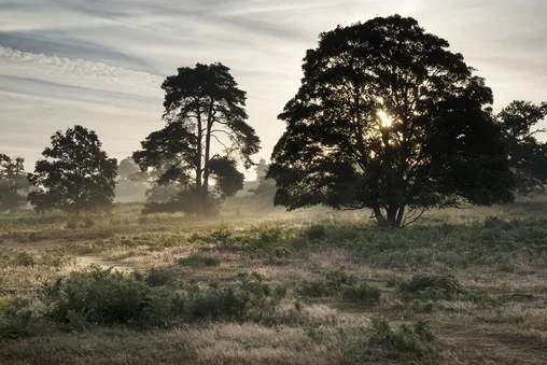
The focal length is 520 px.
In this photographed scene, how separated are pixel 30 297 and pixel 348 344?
311 inches

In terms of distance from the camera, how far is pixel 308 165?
31.0m

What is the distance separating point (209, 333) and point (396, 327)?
3495 mm

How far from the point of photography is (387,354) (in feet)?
25.7

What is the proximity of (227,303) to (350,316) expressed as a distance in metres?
2.57

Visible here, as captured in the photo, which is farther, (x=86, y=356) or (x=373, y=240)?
(x=373, y=240)

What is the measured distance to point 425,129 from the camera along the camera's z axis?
29151 millimetres

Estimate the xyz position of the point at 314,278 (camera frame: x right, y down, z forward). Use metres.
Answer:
(1.33, 3.07, 16.67)

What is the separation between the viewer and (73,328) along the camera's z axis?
31.2ft

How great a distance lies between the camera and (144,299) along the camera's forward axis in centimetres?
1039

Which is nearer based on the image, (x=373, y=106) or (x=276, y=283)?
(x=276, y=283)

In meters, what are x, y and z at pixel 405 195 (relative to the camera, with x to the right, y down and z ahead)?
(7.63, 0.75, 30.20)

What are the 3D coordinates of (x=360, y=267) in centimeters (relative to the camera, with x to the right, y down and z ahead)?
(323, 317, 1944)

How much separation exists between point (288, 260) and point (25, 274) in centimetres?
981

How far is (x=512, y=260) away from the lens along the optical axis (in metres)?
19.8

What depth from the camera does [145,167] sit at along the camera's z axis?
42936 millimetres

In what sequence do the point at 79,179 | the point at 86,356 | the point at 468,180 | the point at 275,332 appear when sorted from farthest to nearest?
the point at 79,179, the point at 468,180, the point at 275,332, the point at 86,356

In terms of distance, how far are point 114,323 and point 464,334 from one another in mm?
6558

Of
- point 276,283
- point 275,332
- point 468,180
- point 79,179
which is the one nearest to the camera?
point 275,332

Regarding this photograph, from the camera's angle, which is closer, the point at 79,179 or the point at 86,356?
the point at 86,356

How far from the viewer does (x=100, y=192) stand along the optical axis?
176 ft

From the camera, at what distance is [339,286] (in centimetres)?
1421

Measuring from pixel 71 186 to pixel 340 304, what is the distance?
4488 centimetres
